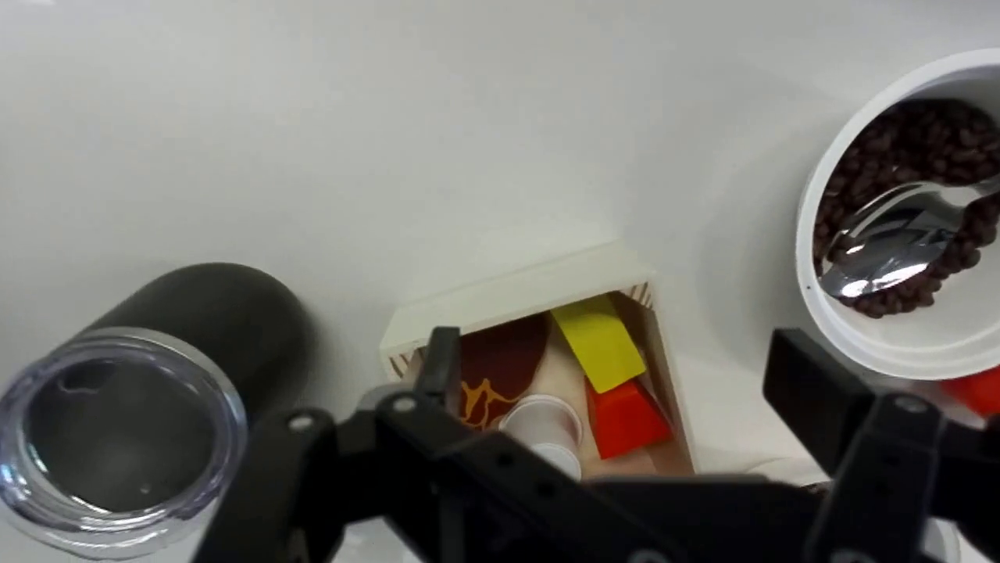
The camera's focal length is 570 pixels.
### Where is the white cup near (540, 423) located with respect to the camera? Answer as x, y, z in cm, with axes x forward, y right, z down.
(30.9, 2.0, 7.5)

